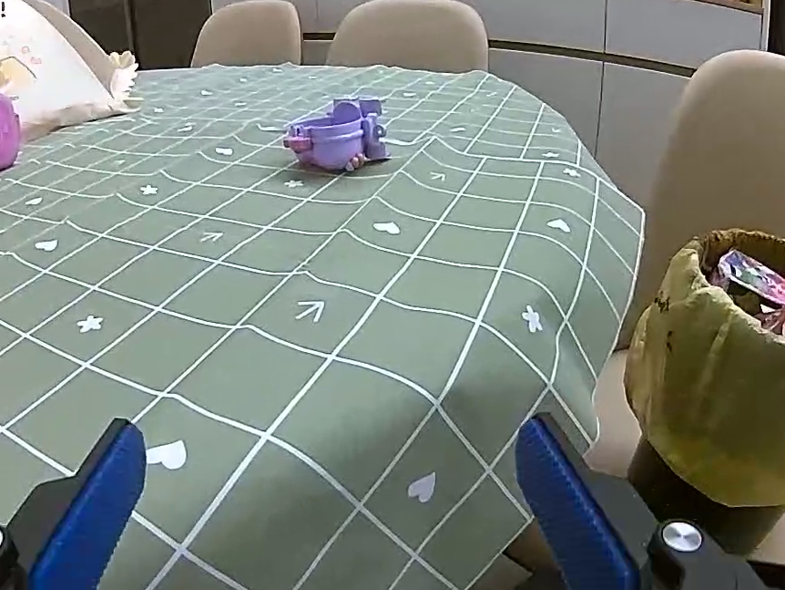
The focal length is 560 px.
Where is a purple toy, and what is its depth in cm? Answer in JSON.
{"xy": [341, 139], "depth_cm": 40.1}
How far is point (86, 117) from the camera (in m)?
0.666
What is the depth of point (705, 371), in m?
0.351
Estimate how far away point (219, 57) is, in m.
1.518
